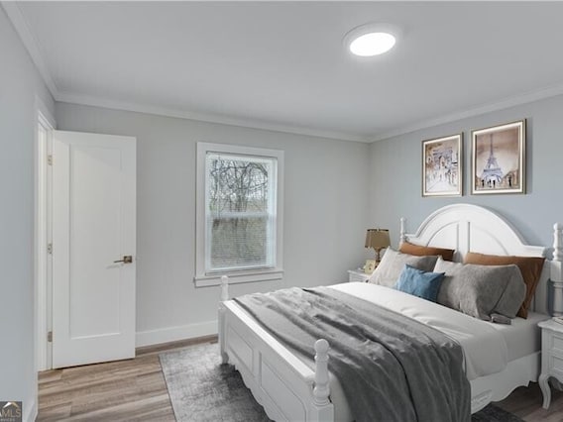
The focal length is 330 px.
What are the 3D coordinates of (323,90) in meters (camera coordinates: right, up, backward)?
(0.37, 1.06, -2.92)

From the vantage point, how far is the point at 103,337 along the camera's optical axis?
3031 mm

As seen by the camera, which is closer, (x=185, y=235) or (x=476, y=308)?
(x=476, y=308)

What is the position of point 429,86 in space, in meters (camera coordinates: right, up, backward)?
(1.25, 1.05, -2.81)

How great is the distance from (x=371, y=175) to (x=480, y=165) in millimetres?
1583

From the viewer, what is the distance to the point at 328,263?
4497 millimetres

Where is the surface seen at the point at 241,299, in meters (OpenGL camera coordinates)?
(-0.35, -0.77, -2.88)

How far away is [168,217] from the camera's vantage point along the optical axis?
3513 mm

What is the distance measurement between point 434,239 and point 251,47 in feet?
9.17

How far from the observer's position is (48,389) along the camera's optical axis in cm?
258

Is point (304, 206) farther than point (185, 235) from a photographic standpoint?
Yes

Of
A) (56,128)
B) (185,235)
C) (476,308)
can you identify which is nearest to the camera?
(476,308)

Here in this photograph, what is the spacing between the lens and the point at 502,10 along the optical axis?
1.73 meters

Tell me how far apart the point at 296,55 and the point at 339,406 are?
2.12 metres

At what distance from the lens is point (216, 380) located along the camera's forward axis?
2.70 m

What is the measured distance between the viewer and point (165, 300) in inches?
138

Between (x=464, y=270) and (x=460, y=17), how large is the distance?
1914 mm

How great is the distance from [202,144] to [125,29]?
175 cm

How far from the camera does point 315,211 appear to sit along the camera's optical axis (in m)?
4.40

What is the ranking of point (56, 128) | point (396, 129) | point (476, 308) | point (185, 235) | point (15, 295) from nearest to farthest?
point (15, 295) → point (476, 308) → point (56, 128) → point (185, 235) → point (396, 129)

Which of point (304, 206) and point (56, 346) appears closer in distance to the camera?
point (56, 346)

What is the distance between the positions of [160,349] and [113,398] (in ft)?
2.82

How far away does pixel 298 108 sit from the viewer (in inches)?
135
